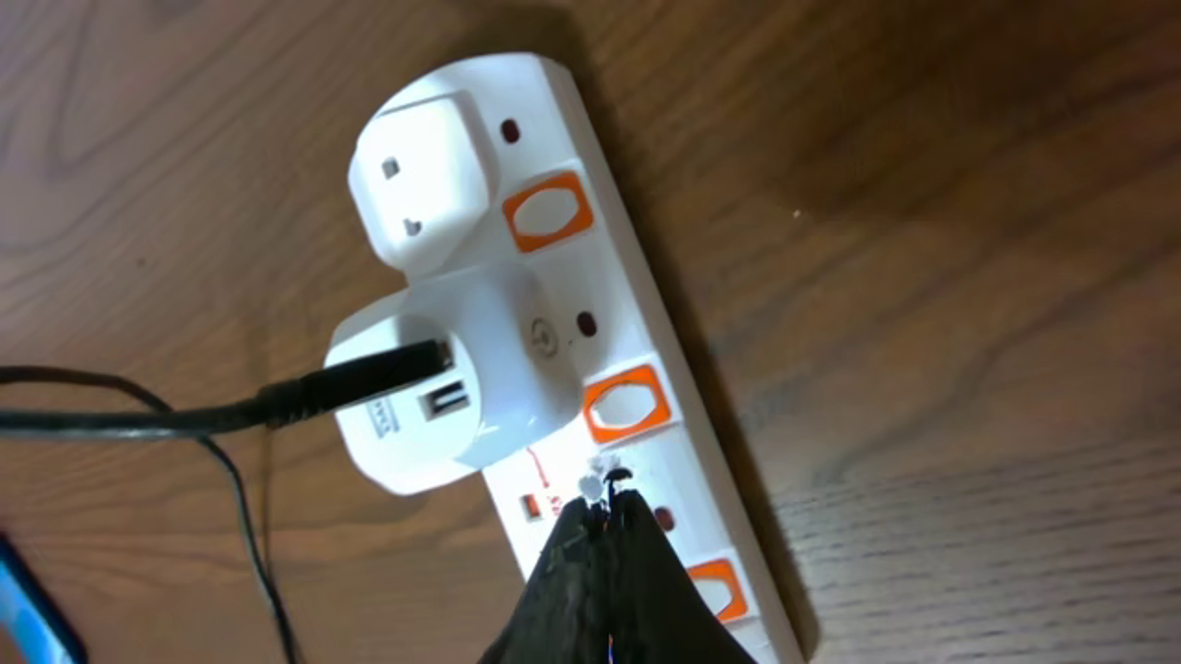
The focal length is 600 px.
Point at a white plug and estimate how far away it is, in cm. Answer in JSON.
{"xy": [436, 430], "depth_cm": 14.0}
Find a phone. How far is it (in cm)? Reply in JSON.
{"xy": [34, 624], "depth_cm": 44.0}
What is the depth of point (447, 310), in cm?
13.6
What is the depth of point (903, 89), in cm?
13.5
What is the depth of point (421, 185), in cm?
16.7
